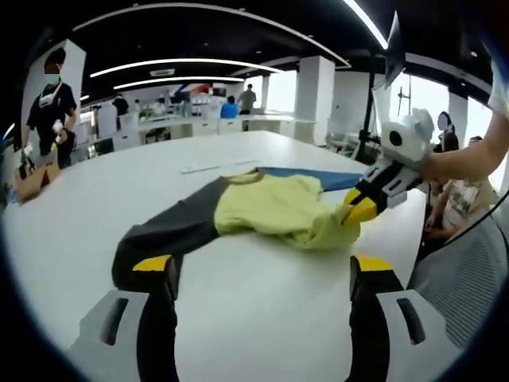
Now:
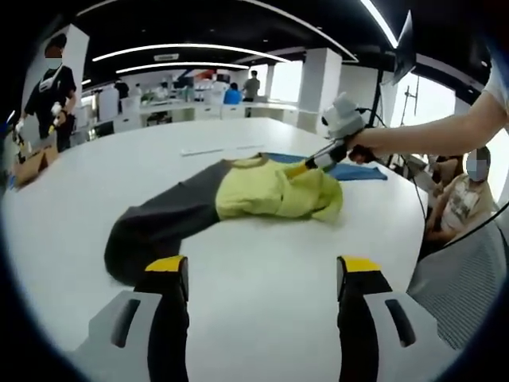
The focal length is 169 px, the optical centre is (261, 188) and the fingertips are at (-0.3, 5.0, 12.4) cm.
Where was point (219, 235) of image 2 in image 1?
[219, 250]
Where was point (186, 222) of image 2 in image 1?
[187, 238]
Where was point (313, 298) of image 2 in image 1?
[311, 307]
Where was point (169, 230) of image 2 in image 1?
[171, 246]
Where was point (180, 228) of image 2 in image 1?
[182, 244]
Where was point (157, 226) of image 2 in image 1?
[160, 243]
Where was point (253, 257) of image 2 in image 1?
[251, 270]
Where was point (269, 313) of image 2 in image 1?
[266, 322]
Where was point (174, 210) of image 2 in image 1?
[175, 228]
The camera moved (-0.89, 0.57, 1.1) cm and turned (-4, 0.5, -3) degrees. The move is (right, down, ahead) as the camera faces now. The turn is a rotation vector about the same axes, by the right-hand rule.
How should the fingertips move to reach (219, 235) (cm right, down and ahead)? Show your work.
Match in image 1: (219, 250)
Lens distortion: small
With the camera's turn undone = (219, 250) rotated by (4, -0.5, 3) degrees = (216, 235)
Shift in x = 216 - 219 = -3 px, too small to triangulate
Depth by eye ≈ 22.0 cm
Right of the camera ≈ -5.8 cm
Down from the camera ≈ 6.4 cm
Offset = (right, down, depth) - fingertips = (-5.8, 6.4, 22.0) - (-0.3, 5.0, 12.4) = (-5.5, 1.4, 9.6) cm
Is that point where the fingertips would close? no
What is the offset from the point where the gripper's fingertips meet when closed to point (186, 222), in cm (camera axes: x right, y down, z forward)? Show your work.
Match in image 1: (187, 238)
Lens distortion: small
With the camera's turn undone = (187, 238) rotated by (4, -0.5, 3) degrees = (184, 222)
Shift in x = 184 - 186 = -2 px, too small to triangulate
Depth by eye ≈ 22.2 cm
Right of the camera ≈ -10.7 cm
Down from the camera ≈ 4.8 cm
Offset = (right, down, depth) - fingertips = (-10.7, 4.8, 22.2) - (-0.3, 5.0, 12.4) = (-10.4, -0.2, 9.8) cm
Is that point where the fingertips would close? no
